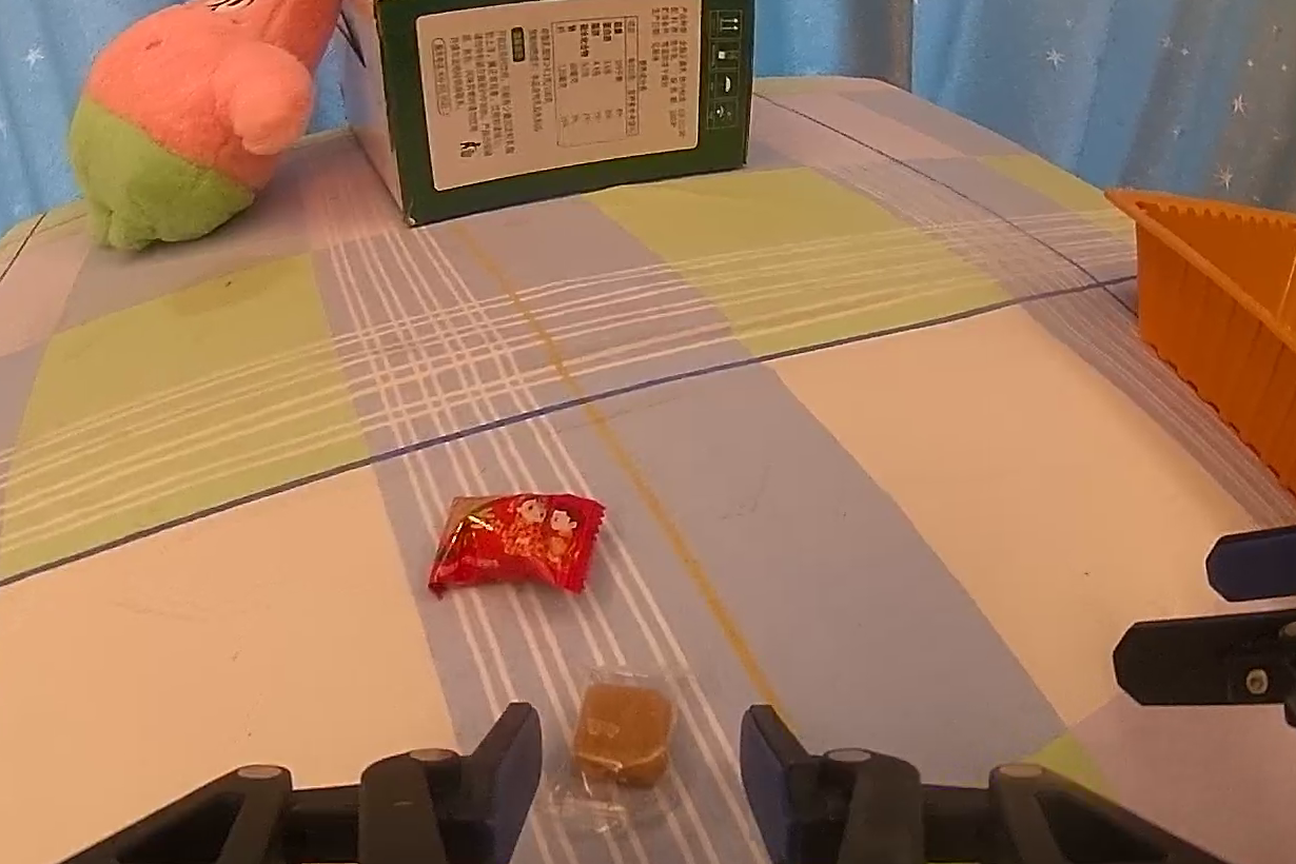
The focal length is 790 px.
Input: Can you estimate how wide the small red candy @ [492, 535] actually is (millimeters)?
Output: ~23 millimeters
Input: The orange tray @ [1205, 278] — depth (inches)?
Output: ~10.0 inches
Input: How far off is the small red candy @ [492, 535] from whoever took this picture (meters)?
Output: ~0.205 meters
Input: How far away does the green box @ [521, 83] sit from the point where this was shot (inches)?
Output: ~13.5 inches
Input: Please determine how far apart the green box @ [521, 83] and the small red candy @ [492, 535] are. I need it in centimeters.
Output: ~26.3 centimeters
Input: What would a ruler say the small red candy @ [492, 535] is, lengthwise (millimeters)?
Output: ~42 millimeters
